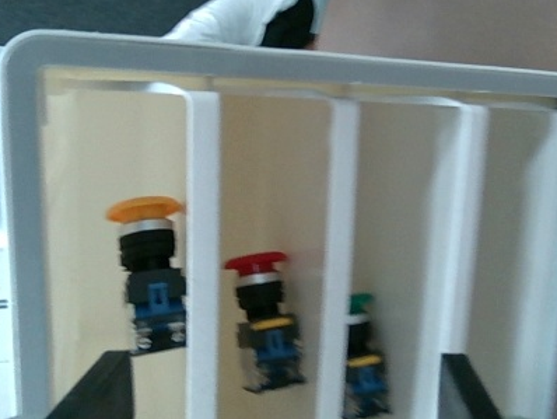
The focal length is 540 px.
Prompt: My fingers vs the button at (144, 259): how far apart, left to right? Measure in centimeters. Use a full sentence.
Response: Laterally, the button at (144, 259) lies away from the gripper tips by 8 cm left.

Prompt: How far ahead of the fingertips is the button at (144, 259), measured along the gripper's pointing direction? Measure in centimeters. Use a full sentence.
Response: The approach depth from the fingertips to the button at (144, 259) is about 12 cm.

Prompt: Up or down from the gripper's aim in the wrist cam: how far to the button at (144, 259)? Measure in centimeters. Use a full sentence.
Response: In the tool frame, the up-or-down offset from the tool line to the button at (144, 259) is 1 cm up.

